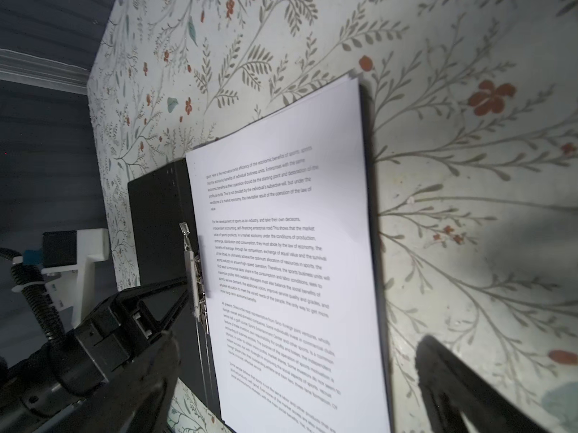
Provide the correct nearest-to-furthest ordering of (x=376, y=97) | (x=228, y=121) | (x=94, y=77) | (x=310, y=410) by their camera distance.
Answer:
(x=376, y=97) → (x=310, y=410) → (x=228, y=121) → (x=94, y=77)

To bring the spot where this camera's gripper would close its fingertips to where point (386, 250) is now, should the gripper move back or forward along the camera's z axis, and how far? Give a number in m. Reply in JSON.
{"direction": "forward", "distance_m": 0.043}

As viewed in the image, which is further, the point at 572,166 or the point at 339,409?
the point at 339,409

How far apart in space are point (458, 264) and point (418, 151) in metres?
0.056

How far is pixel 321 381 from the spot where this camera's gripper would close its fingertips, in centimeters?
11.6

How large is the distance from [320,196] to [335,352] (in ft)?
0.344

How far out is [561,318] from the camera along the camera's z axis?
92 mm

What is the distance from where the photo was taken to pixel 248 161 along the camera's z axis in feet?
0.703

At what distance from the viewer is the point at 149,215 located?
1.304ft

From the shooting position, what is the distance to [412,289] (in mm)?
131

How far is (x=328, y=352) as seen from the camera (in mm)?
178

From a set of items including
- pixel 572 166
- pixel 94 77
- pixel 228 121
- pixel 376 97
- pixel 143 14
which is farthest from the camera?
pixel 94 77

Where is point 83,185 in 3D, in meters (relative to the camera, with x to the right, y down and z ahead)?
(-0.532, -0.077, 0.652)

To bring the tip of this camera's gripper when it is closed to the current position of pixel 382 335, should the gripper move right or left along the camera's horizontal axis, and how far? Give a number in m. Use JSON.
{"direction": "right", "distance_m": 0.054}

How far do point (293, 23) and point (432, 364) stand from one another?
0.198 meters

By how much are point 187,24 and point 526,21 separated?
11.44 inches

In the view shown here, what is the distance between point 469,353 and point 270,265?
0.142 meters

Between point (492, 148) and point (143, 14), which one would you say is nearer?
point (492, 148)

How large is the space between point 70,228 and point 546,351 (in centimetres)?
84.0

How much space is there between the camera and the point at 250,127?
208 millimetres

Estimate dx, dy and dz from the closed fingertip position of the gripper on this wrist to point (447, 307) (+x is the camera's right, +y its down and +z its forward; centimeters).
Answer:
(7.7, -0.6, 2.4)

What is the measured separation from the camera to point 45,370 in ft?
0.731

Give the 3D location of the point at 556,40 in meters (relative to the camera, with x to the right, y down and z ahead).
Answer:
(0.098, -0.060, 0.084)

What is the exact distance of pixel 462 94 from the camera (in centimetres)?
10.5

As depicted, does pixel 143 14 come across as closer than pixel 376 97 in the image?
No

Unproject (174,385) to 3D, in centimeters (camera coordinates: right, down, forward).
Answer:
(-4.2, 5.9, 9.3)

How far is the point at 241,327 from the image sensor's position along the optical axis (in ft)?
0.828
